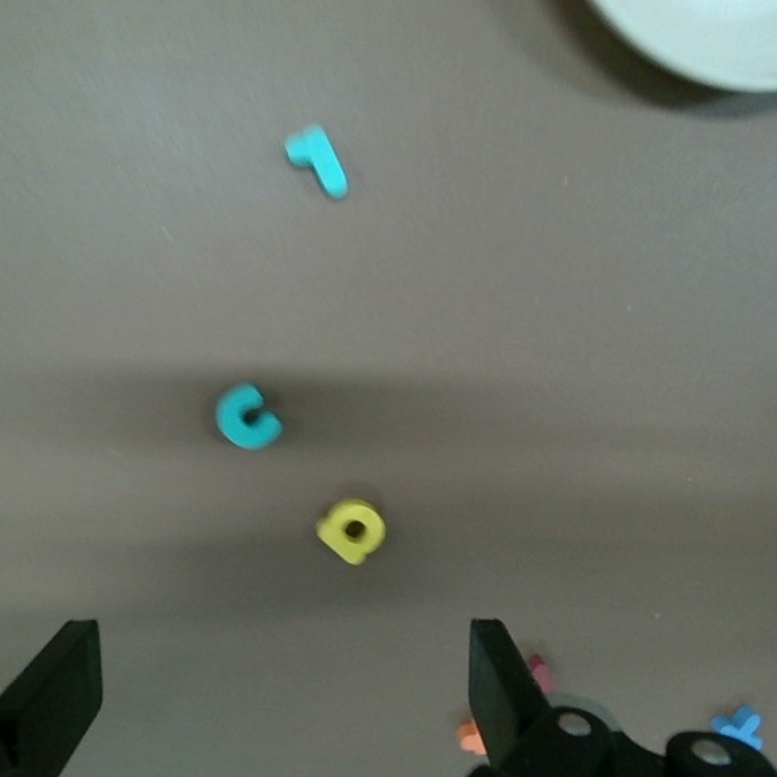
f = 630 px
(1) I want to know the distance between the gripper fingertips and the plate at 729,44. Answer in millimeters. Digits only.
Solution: 278
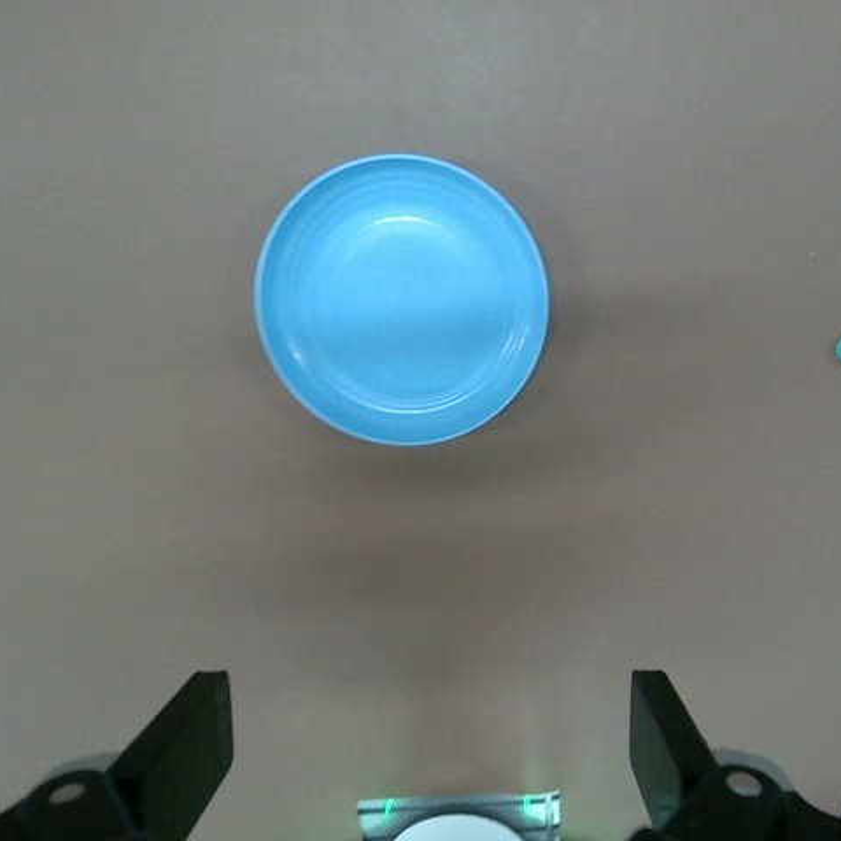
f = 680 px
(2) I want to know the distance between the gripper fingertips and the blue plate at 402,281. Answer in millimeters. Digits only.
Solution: 349
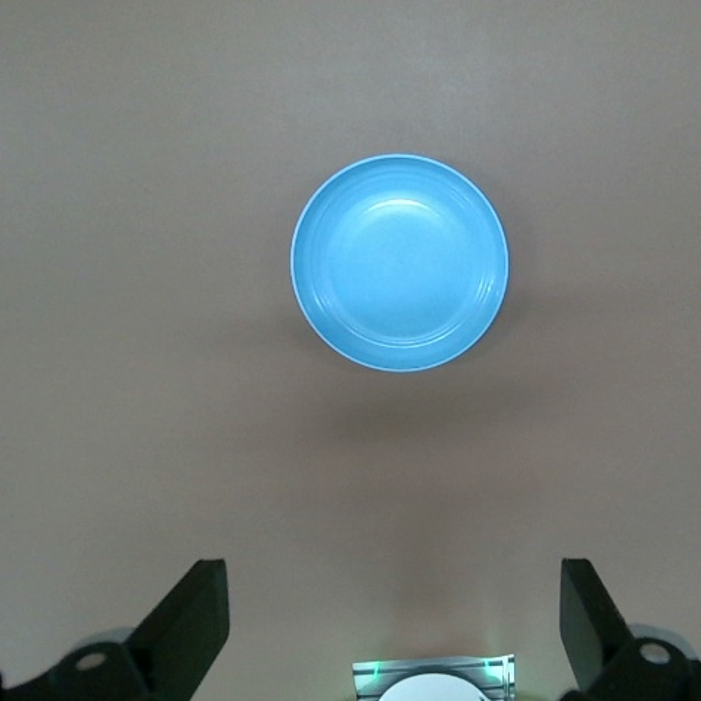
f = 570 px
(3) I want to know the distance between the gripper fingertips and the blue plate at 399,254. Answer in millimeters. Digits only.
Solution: 396
